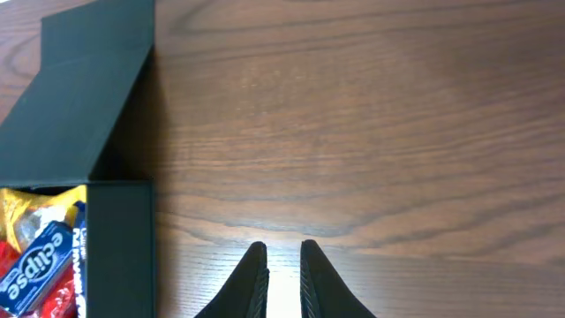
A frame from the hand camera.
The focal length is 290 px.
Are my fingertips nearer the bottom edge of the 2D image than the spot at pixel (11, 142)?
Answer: yes
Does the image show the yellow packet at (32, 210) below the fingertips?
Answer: no
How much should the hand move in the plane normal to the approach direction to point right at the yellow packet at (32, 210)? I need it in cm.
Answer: 26.9 cm to the left, then 10.9 cm down
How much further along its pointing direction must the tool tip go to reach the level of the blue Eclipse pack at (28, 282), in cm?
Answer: 11.6 cm
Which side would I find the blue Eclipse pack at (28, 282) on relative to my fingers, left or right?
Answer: left
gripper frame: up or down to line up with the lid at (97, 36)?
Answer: up
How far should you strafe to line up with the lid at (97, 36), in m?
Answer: 0.239 m to the left
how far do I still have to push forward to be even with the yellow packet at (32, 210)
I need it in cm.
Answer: 18.2 cm
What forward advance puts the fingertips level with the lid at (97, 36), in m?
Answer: 0.327 m
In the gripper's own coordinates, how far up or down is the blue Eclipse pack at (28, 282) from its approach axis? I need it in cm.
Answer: 14.1 cm down
